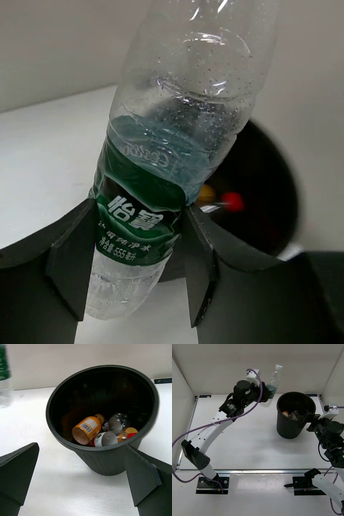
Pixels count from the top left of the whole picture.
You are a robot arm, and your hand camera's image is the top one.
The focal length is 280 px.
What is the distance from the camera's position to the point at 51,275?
76 millimetres

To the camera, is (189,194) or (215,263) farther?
(189,194)

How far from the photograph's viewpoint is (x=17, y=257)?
0.231ft

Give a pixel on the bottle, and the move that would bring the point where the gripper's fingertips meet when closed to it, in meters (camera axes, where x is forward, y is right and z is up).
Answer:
(143, 219), offset (-0.018, 0.004, -0.004)

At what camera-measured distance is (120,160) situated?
12.4 centimetres

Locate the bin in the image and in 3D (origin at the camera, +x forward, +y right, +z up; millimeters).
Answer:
[270,215], at (414, 141, -62)

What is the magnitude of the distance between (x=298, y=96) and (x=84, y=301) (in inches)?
25.02

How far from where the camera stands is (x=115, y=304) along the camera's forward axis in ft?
0.533

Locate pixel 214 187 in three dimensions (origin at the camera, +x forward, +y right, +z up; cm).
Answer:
(50.8, 7.5, -2.9)

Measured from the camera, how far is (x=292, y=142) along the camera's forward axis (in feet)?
2.229

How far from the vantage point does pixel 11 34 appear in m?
0.470

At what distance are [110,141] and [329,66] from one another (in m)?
0.573

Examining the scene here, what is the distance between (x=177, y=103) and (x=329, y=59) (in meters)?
0.547

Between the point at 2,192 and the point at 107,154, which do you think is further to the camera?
the point at 2,192

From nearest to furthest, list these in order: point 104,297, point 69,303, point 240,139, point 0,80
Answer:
point 69,303, point 104,297, point 240,139, point 0,80

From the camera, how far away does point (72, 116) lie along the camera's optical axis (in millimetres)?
631

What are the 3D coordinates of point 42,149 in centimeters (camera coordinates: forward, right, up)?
(55.7, -26.7, 4.5)

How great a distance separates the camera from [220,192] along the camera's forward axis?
498 millimetres

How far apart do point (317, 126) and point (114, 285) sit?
602 millimetres
